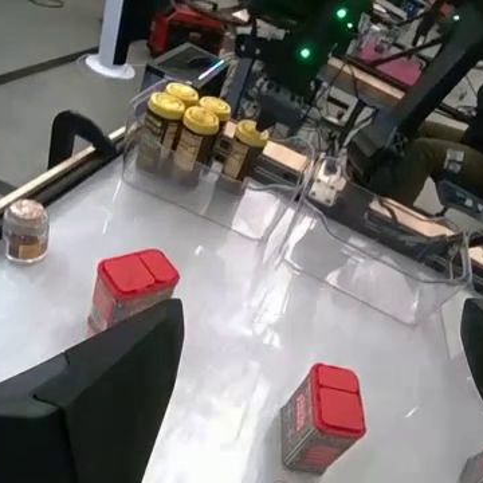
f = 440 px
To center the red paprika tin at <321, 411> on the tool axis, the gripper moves 0.018m right and 0.198m down.
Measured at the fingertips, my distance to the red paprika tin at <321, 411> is 0.279m.
